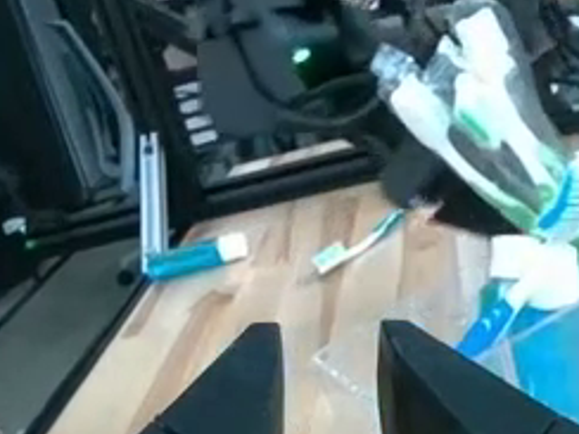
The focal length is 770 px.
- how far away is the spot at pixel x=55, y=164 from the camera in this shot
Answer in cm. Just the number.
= 378.4
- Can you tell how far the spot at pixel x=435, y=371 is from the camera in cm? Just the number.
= 8.8
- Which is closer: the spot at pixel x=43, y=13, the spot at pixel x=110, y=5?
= spot at pixel x=110, y=5
